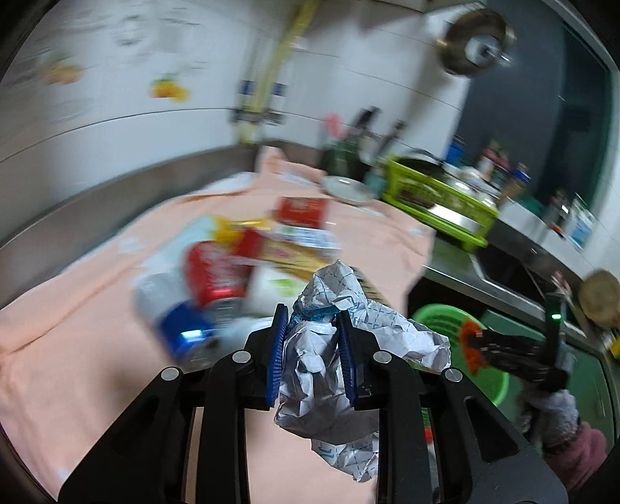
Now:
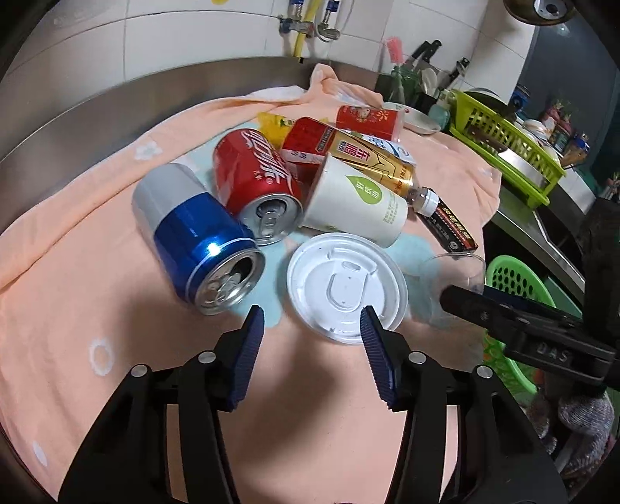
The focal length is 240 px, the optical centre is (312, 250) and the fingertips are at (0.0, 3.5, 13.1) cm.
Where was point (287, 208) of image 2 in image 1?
[234, 305]
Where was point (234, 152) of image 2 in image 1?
[196, 265]
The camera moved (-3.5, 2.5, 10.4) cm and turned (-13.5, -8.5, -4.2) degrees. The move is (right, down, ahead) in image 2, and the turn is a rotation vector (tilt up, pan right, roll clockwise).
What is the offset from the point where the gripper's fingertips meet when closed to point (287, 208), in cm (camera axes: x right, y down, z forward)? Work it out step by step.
Match in image 1: (234, 305)
Lens distortion: too large to triangulate
Depth ≈ 18.1 cm
Right of the camera = (x - centre x) * depth / focal length = (287 - 312) * 18.1 / 240 = -1.9 cm
Down from the camera = (y - centre y) * depth / focal length = (208 - 250) * 18.1 / 240 = -3.2 cm
From the fingertips = (right, down, depth) - fingertips = (-1.9, -3.2, 18.1) - (0.0, 3.5, 13.1) = (-1.9, -6.7, 5.0) cm
Between the fingers? no
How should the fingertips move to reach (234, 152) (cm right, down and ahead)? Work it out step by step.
Match in image 1: (196, 265)
Lens distortion: too large to triangulate
Depth ≈ 18.5 cm
Right of the camera ≈ -6.6 cm
Down from the camera ≈ -8.4 cm
From the fingertips = (right, down, depth) - fingertips = (-6.6, -8.4, 18.5) - (0.0, 3.5, 13.1) = (-6.6, -11.9, 5.4) cm
Between the fingers? no
